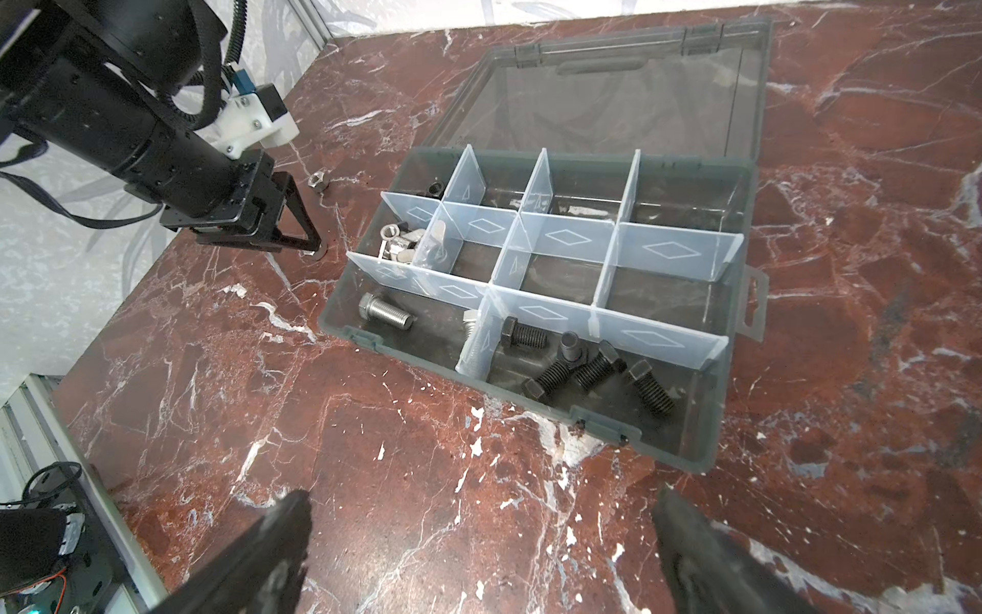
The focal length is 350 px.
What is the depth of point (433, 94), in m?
0.476
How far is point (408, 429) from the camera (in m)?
0.287
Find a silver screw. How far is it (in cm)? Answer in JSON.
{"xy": [373, 308], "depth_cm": 32.6}
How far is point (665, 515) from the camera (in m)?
0.088
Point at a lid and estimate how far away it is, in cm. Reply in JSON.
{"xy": [660, 90], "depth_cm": 34.6}
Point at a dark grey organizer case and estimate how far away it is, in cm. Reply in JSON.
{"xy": [560, 182], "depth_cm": 31.5}
